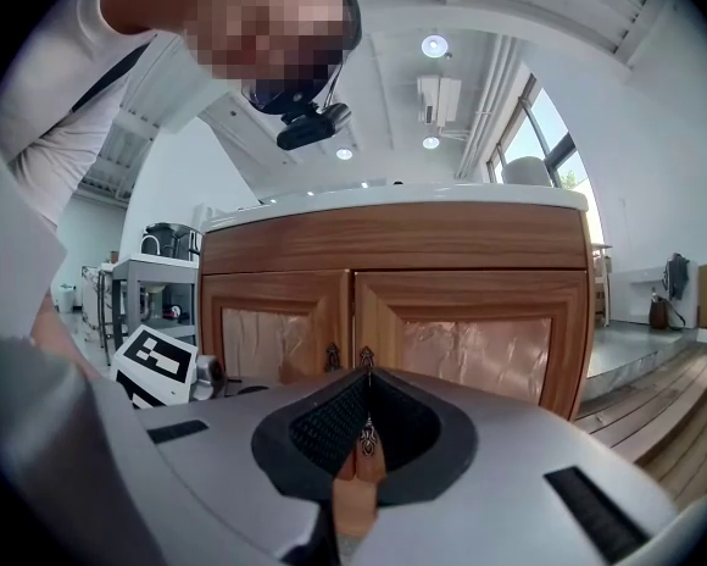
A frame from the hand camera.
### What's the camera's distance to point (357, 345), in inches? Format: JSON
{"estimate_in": 8.5}

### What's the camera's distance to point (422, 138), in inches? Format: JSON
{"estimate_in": 219.9}

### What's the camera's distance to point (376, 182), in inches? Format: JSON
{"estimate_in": 273.0}

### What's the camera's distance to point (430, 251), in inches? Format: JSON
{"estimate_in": 7.3}

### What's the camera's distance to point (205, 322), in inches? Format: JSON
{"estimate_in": 11.7}

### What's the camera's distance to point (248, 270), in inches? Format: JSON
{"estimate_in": 10.2}

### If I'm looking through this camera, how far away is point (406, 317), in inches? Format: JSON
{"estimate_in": 7.8}

